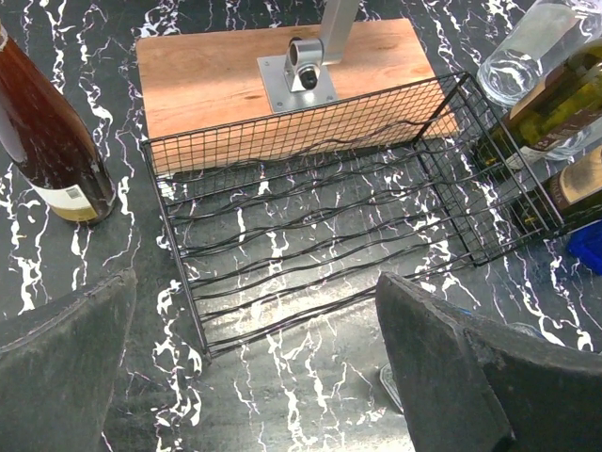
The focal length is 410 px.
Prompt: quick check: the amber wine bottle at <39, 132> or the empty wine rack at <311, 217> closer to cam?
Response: the amber wine bottle

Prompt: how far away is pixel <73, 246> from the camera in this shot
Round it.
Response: 45 centimeters

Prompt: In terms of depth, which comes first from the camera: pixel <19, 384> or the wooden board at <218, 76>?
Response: pixel <19, 384>

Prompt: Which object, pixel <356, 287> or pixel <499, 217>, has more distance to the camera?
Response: pixel <499, 217>

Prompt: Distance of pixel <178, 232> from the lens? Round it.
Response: 49 centimeters

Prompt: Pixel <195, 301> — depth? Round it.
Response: 46 centimeters

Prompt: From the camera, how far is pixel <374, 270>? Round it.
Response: 52 centimeters

